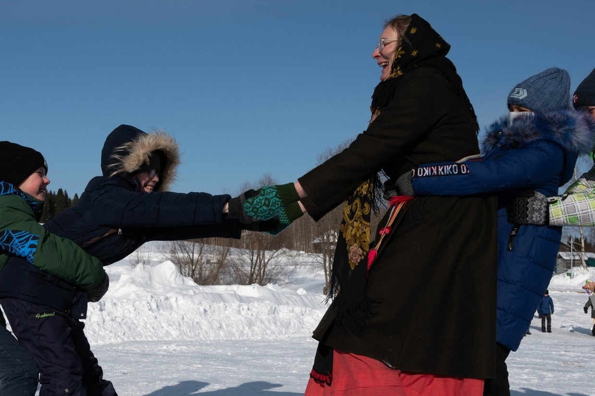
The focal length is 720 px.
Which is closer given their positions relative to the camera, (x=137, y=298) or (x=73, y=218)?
(x=73, y=218)

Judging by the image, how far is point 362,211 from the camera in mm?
3120

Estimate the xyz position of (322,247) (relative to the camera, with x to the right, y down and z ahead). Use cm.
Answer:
(113, 234, 3413)

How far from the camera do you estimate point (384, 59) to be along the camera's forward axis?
3456 millimetres

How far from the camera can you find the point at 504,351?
3.34m

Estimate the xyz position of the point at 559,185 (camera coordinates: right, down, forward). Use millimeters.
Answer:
(1174, -52, 3419)

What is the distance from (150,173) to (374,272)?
1.12 m

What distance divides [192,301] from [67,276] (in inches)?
455

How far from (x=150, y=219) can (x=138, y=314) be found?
35.4 feet

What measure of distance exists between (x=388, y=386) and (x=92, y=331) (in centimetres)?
980

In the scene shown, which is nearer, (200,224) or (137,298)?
(200,224)

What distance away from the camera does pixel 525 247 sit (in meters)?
3.28

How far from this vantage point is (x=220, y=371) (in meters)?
7.98

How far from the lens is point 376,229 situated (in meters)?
3.17

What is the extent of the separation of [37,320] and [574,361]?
954cm

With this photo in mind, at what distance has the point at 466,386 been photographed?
3.07 meters

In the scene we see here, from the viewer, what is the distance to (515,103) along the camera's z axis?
133 inches

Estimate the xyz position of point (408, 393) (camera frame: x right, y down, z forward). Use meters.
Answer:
(0.48, 0.85, 3.14)

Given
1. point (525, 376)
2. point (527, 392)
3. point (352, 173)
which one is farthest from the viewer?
point (525, 376)

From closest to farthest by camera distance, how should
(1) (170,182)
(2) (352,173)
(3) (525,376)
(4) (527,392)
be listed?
1. (2) (352,173)
2. (1) (170,182)
3. (4) (527,392)
4. (3) (525,376)

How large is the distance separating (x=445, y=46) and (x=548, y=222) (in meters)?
0.88

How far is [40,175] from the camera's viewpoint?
3396 mm

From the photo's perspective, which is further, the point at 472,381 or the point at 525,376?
the point at 525,376
